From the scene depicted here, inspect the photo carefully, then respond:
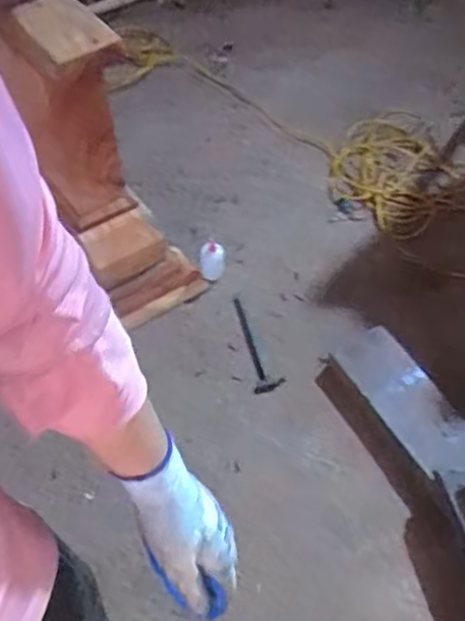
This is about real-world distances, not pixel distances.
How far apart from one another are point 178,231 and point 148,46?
2.215 ft

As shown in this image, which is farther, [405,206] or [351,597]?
[405,206]

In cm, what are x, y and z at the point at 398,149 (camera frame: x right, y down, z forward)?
(43.3, -41.9, 183.4)

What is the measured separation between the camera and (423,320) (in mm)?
1658

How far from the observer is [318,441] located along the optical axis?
1.394 meters

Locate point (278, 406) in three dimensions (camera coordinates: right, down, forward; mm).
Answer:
(96, 201, 1446)

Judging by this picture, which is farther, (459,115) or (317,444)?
(459,115)

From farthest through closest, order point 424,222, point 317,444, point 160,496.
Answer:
point 424,222, point 317,444, point 160,496

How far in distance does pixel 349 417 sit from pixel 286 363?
0.602 ft

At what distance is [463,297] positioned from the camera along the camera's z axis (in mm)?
1657

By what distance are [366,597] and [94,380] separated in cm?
103.0

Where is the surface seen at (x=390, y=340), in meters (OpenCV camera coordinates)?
(0.341, 0.065, 1.496)

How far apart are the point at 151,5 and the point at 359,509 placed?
1.644 meters

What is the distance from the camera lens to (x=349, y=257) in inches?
67.41

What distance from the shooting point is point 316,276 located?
5.449 feet

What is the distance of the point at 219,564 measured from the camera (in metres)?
0.550

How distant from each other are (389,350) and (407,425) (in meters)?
0.174

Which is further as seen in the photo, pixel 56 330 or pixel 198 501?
pixel 198 501

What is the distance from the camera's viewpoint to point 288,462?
1.392 metres

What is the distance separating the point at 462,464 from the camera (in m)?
1.252

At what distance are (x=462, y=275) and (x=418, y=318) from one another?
0.150 meters

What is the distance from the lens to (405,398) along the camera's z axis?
4.572 feet

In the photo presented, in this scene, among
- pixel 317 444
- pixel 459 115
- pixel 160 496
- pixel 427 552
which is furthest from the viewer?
pixel 459 115
